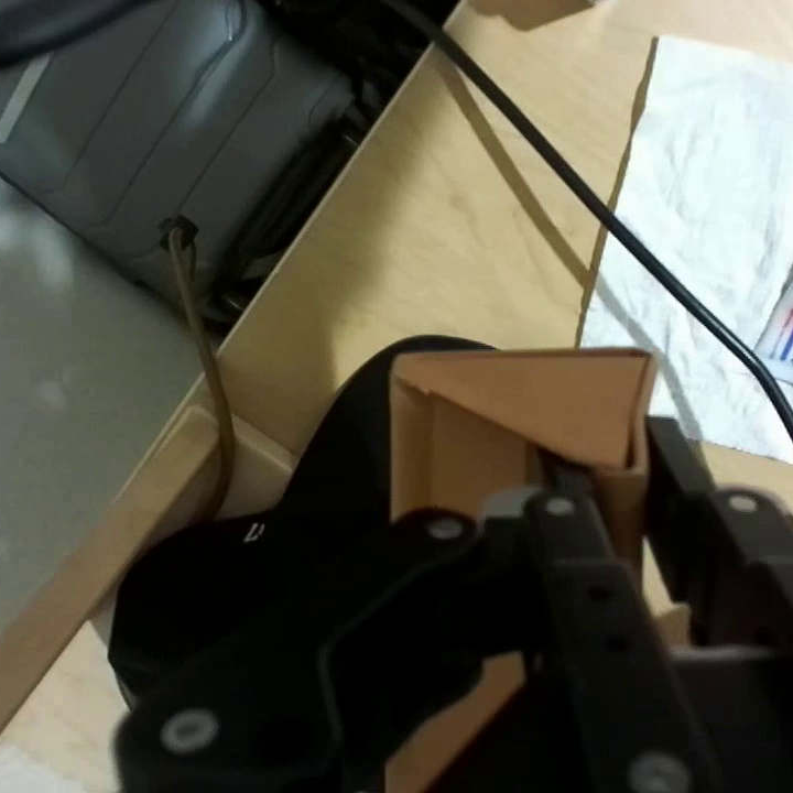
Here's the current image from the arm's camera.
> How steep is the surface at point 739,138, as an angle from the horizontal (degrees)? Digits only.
1
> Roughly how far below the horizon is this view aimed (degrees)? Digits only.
68
